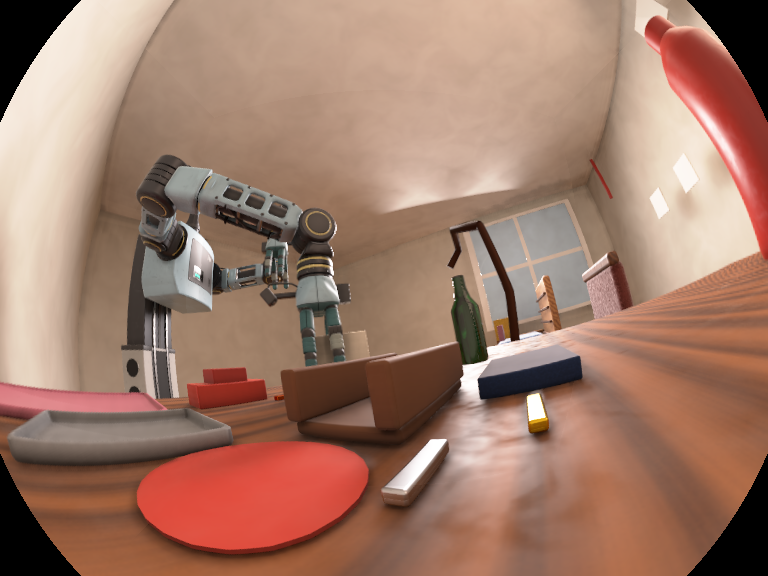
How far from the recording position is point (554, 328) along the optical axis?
6.548ft

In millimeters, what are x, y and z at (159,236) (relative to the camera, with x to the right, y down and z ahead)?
(-541, -124, 427)

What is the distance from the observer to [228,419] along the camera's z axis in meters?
0.21

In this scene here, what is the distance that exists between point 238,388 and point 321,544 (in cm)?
34.2

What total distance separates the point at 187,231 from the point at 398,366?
803mm

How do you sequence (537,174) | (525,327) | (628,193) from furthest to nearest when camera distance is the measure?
(525,327)
(537,174)
(628,193)

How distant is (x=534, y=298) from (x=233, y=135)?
404.1 cm

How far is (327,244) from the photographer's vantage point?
393mm

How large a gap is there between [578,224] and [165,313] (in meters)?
4.40

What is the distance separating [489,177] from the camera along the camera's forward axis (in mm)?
2879

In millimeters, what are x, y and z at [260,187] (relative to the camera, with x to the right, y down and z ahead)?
(-1366, -1112, 2406)

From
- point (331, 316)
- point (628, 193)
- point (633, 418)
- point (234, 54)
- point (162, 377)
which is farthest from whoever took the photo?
point (628, 193)

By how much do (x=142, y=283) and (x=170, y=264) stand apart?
0.12 m

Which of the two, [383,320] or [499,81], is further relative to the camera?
[383,320]

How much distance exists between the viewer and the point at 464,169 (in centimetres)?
269.3

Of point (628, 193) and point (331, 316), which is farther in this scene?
point (628, 193)

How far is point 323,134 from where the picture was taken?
75.54 inches

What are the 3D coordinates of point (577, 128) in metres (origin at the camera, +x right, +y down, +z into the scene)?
(2.229, -1.838, 1.875)

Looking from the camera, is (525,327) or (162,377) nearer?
(162,377)

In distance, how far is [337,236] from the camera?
393.9 cm

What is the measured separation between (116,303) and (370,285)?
4251 mm

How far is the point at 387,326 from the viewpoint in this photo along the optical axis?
15.020 feet

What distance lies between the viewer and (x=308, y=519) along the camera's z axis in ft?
0.18
